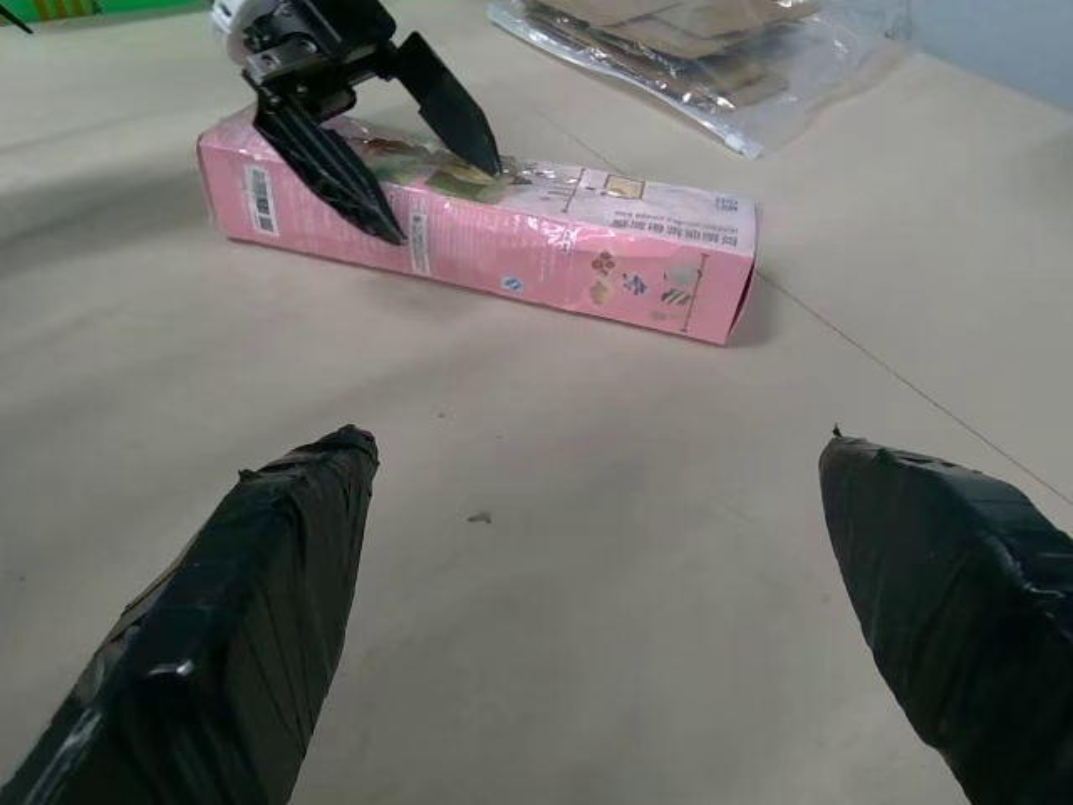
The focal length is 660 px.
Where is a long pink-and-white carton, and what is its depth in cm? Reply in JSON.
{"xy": [654, 255], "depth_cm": 28.4}
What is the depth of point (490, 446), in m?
0.267
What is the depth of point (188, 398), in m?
0.276
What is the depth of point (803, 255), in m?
0.359
